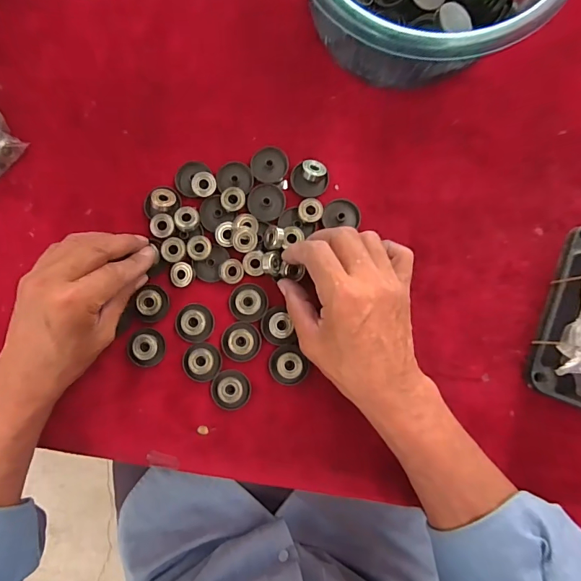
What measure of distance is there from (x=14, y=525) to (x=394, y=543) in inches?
16.04

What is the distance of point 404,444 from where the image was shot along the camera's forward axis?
0.947ft

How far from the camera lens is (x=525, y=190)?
1.234 ft

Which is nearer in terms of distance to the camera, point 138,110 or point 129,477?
point 138,110

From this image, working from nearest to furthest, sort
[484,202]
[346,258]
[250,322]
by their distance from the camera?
[346,258] → [250,322] → [484,202]

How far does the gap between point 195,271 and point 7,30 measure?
30.0 centimetres

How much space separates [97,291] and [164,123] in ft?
0.609

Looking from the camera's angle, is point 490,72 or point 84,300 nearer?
point 84,300

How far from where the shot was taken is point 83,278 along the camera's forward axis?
27.4 centimetres

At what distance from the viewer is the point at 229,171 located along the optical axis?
1.181ft

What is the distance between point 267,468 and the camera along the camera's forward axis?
330 millimetres

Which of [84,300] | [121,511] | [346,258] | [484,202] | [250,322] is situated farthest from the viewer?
[121,511]

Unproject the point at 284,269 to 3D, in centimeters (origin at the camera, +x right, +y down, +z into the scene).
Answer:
(-0.8, -1.7, 34.3)

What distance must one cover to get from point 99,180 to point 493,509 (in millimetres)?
409

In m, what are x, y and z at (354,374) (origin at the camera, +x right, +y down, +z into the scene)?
(0.042, 0.059, 0.285)

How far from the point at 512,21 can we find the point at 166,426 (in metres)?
0.397

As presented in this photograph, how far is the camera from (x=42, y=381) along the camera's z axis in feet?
0.892

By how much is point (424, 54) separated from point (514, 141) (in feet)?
0.438

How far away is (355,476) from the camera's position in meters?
0.337

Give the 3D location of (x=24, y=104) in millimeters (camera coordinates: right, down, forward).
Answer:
(-251, -174, 359)

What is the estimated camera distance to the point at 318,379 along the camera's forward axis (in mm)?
341

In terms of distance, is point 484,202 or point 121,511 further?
point 121,511

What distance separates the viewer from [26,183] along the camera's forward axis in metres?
0.353
